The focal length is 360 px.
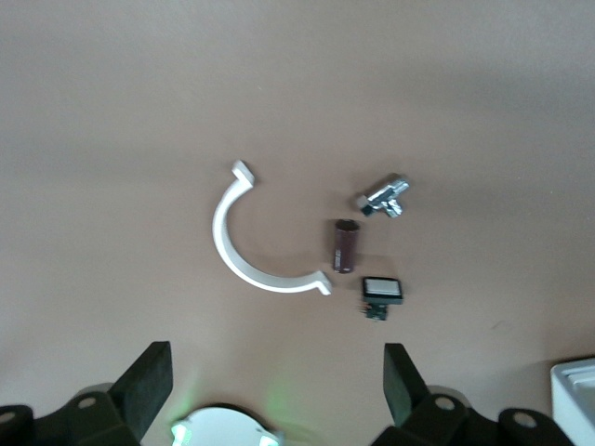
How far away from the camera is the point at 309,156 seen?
404mm

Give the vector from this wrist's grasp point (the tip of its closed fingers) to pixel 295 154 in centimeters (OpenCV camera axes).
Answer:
(0.4, -14.3, 24.1)

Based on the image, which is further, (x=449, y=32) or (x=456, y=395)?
(x=456, y=395)

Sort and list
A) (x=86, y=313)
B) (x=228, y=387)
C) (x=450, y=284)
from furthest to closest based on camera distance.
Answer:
(x=228, y=387) → (x=86, y=313) → (x=450, y=284)

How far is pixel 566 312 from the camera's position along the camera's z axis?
480 millimetres

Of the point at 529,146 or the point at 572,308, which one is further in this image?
the point at 572,308

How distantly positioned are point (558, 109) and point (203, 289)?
0.471 metres

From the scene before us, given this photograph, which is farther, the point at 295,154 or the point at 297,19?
the point at 295,154

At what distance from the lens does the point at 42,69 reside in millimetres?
381

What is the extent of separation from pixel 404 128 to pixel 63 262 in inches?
19.10

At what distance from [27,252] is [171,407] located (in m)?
0.353

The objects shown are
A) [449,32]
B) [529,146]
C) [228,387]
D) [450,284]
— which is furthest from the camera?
[228,387]

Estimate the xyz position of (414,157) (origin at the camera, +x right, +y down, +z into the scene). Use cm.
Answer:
(12.5, -7.7, 39.6)

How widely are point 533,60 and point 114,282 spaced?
22.48 inches

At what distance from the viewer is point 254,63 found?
36.3 cm

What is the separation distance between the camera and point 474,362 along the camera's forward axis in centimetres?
53.4

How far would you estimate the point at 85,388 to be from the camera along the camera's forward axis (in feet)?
2.051

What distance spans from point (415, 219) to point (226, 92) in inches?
10.19

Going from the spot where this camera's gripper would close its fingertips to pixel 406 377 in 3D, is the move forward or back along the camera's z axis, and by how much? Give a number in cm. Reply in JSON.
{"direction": "back", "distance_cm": 4.2}

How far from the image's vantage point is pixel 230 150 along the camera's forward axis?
40.8cm

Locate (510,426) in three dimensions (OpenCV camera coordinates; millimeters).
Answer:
(55, 53, 94)

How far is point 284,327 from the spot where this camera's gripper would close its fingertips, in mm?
374

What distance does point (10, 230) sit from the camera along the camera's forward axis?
0.483 m

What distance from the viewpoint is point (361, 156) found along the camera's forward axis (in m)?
0.400

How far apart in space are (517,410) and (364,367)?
48.6cm

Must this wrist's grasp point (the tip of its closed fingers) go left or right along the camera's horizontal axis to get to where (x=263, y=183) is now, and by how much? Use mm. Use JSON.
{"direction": "left", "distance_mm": 33}

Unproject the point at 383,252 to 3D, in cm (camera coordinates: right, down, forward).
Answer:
(10.5, 3.2, 45.6)
